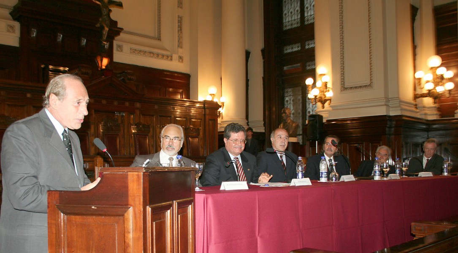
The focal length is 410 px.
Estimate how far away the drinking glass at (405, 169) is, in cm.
511.3
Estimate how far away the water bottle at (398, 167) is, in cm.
490.6
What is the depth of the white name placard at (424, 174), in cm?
487.1
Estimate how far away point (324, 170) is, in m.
3.82
